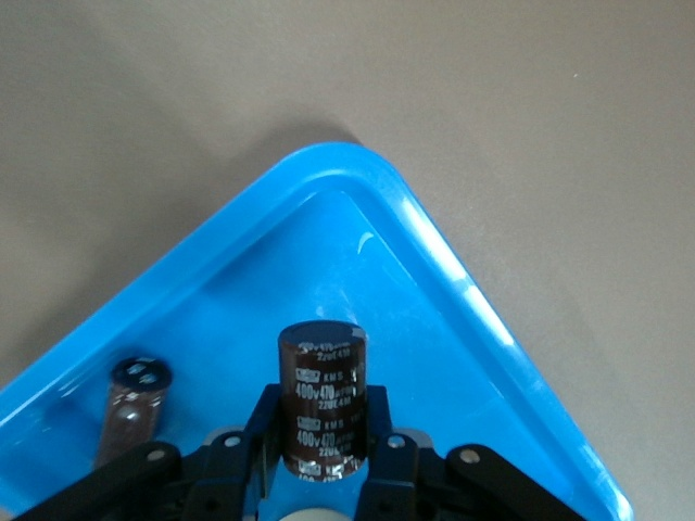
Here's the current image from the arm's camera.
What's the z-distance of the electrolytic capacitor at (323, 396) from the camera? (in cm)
Roughly 12.7 centimetres from the viewpoint.
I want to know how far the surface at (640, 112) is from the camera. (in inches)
Estimated at 8.4 inches.
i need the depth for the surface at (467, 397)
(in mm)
That's 257 millimetres.
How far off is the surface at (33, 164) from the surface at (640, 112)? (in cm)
Best guess: 29.5 centimetres.
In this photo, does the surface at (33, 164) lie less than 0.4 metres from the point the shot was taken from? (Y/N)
Y
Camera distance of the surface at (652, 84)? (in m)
0.209 metres.
